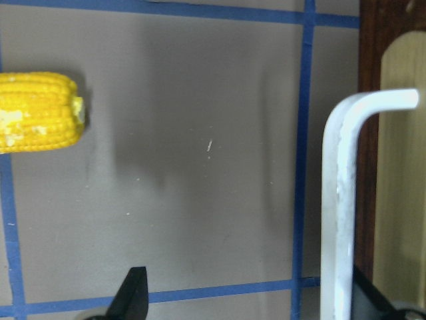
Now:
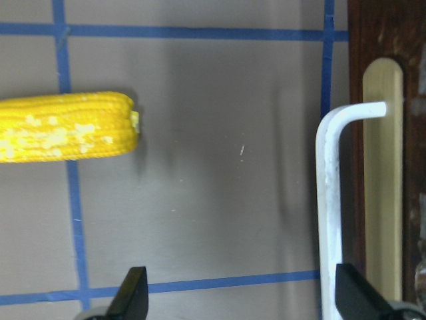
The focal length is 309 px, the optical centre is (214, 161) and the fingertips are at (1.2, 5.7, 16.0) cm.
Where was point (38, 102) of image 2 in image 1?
out of view
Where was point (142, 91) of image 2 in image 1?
[91, 73]
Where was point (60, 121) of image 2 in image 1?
out of view
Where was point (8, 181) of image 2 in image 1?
out of view
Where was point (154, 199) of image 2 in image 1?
[105, 201]
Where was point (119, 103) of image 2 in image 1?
[56, 85]
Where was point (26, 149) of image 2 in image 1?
out of view
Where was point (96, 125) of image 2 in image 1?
[25, 111]
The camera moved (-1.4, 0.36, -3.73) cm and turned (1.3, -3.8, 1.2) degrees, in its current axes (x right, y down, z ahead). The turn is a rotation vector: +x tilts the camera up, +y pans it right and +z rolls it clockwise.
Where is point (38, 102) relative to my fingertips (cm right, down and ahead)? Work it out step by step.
In image 1: out of view, so can't triangulate
Depth by eye ≈ 23.2 cm
Right of the camera = (x - centre x) · depth / focal length = (38 - 214) · 23.2 / 309 = -13.2 cm
Down from the camera = (y - centre y) · depth / focal length = (102 - 161) · 23.2 / 309 = -4.4 cm
From the fingertips = (right, down, depth) - fingertips = (-13.2, -4.4, 23.2) - (1.2, 5.7, 16.0) = (-14.4, -10.1, 7.2) cm
Between the fingers? no
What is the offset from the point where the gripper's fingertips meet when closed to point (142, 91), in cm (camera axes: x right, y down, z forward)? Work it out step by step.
In image 1: (91, 73)
Lens distortion: small
Corrected for the turn = (91, 73) rotated by (-1.3, 3.8, -1.2) degrees = (113, 85)
Disparity in x = 113 - 142 = -29 px
Pixels from centre = 113 - 214 = -101 px
Depth = (focal length · move right - pixels from centre · move ahead) / disparity = (309 · (-1.4) - (-101) · (-3.73)) / (-29) = (-432.6 - 376.73) / (-29) = -809.33 / (-29) = 27.9 cm
Right of the camera = (x - centre x) · depth / focal length = (142 - 214) · 27.9 / 309 = -6.5 cm
Down from the camera = (y - centre y) · depth / focal length = (91 - 161) · 27.9 / 309 = -6.3 cm
From the fingertips = (right, down, depth) - fingertips = (-6.5, -6.3, 27.9) - (1.2, 5.7, 16.0) = (-7.7, -12.0, 11.9) cm
Between the fingers? no
